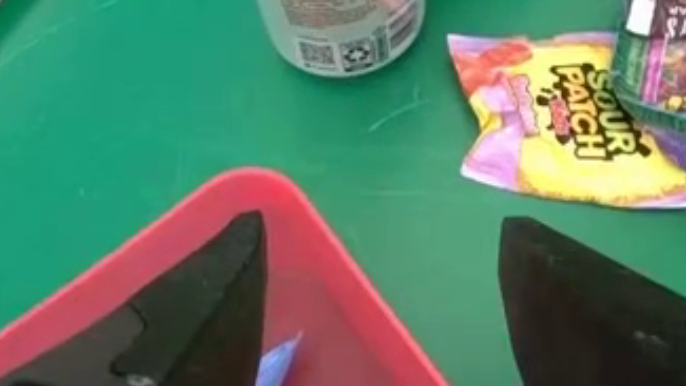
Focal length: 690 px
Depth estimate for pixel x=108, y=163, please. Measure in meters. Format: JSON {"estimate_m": 0.274}
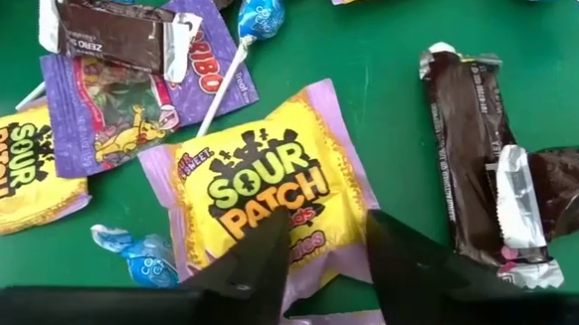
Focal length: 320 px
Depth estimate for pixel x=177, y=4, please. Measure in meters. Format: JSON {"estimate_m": 0.159}
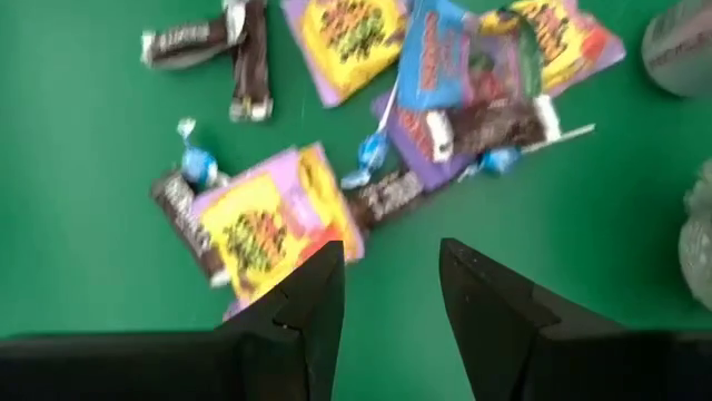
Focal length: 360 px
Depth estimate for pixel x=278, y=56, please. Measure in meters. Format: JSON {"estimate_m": 0.258}
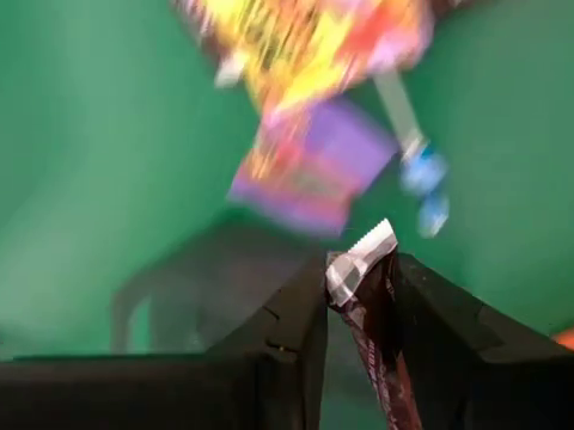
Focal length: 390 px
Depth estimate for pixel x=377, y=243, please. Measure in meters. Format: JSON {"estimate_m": 0.093}
